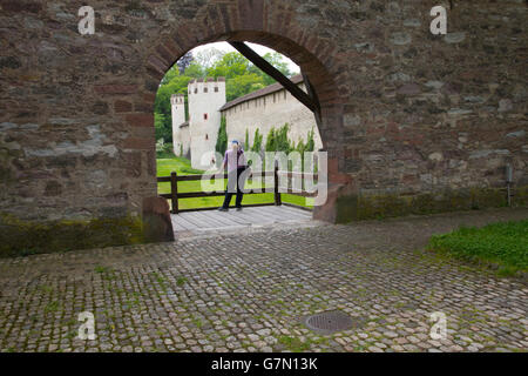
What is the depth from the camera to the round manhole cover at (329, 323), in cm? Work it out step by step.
Edges: (306, 326), (352, 317)
Actual size across the line of sight: about 31.8 cm
Apparent size = sqrt((352 - 306)^2 + (326 - 317)^2) = 47 px
Focal length: about 460 px
Distance = focal length * actual size / apparent size = 460 * 31.8 / 47 = 311.2 cm
